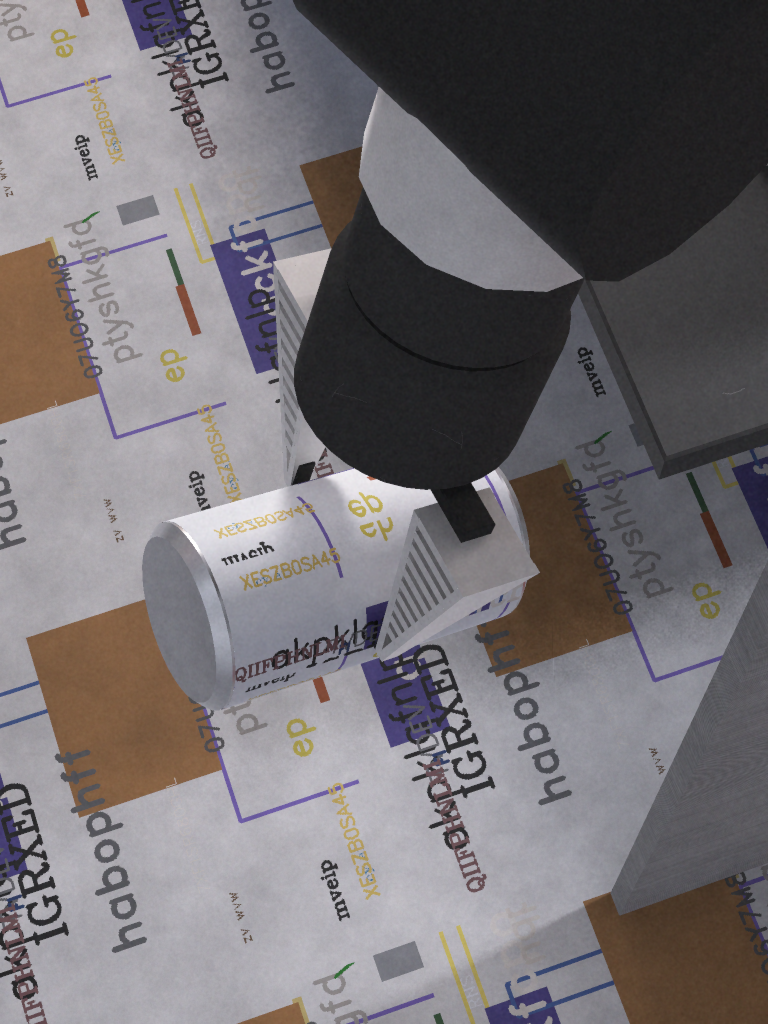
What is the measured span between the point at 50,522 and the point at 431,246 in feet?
4.390

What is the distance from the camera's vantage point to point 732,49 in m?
0.442

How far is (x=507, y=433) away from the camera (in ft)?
1.954

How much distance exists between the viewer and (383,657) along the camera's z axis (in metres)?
0.683

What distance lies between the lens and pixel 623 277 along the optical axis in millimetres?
506

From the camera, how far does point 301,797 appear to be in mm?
1724

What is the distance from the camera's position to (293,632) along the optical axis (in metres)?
0.664

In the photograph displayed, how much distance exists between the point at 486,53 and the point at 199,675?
28.3 cm

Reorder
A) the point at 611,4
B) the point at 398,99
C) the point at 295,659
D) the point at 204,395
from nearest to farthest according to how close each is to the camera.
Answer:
the point at 611,4 → the point at 398,99 → the point at 295,659 → the point at 204,395

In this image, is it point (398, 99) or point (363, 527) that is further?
point (363, 527)

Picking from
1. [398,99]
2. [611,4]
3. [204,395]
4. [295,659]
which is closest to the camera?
[611,4]

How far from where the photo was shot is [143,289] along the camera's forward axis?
1909 millimetres

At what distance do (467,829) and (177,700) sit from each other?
274mm

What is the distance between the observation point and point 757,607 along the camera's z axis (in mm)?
1006

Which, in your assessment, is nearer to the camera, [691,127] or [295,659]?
[691,127]

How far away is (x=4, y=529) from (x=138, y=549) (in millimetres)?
123

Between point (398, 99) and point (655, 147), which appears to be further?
point (398, 99)

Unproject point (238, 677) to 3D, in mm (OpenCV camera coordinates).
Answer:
(-47, 54, 661)

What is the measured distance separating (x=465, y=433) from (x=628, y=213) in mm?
124

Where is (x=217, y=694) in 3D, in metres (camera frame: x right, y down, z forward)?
(-0.055, 0.060, 0.668)

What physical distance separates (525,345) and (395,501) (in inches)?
5.46

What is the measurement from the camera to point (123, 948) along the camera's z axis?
5.503ft

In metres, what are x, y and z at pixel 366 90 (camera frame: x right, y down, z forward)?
(-0.017, -0.413, 1.989)
